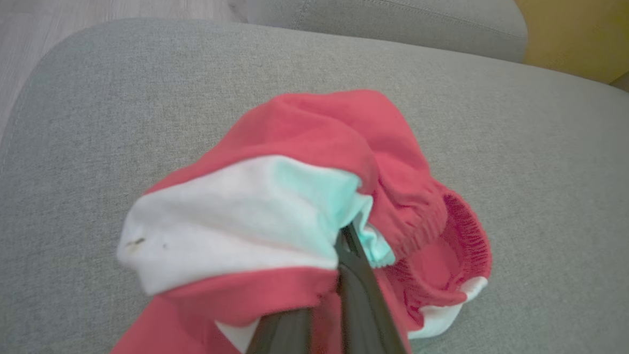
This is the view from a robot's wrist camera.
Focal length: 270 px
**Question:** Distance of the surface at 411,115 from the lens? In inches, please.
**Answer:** 11.0 inches

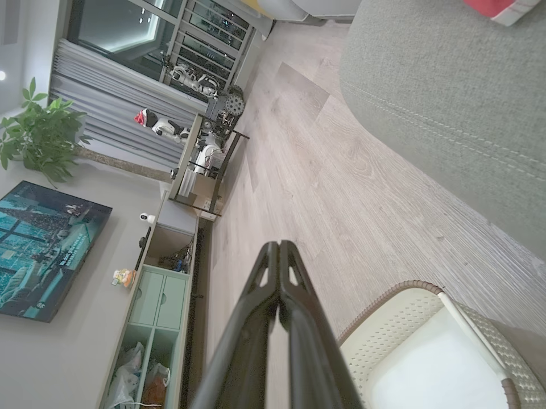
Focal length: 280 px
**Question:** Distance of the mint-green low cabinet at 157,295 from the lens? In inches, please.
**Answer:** 70.4 inches

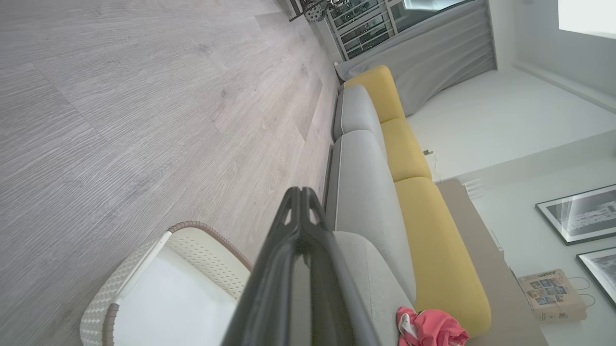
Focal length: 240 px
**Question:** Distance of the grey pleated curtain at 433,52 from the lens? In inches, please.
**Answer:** 122.5 inches

